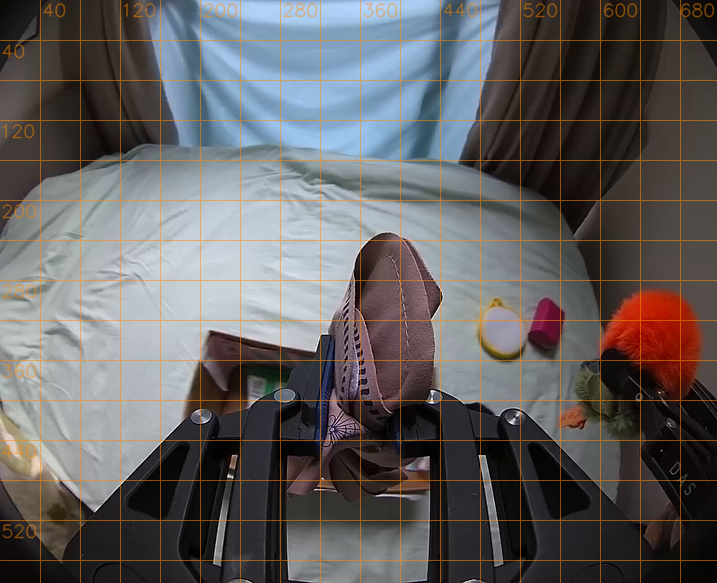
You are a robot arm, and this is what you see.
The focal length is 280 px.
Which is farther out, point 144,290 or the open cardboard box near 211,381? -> Point 144,290, by depth.
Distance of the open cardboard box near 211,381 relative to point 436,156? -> Somewhere around 101.0 cm.
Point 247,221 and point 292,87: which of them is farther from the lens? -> Point 292,87, it's more distant.
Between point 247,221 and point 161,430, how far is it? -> Close to 47.2 cm.
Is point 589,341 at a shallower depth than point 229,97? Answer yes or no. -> Yes
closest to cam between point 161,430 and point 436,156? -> Should be point 161,430.
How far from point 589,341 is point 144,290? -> Around 100.2 cm, point to point.
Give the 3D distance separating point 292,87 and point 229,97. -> Somewhere around 26.4 cm.
